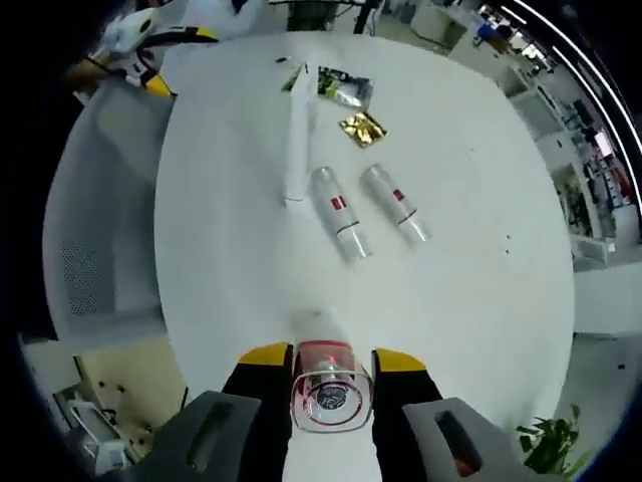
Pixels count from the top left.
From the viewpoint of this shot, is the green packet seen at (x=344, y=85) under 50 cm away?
yes

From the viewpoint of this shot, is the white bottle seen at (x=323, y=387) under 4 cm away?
no

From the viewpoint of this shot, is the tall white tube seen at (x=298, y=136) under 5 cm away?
no

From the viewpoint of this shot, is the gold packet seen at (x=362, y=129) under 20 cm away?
no

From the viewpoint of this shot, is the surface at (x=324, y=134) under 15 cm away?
no

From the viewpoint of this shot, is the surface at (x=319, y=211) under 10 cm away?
no

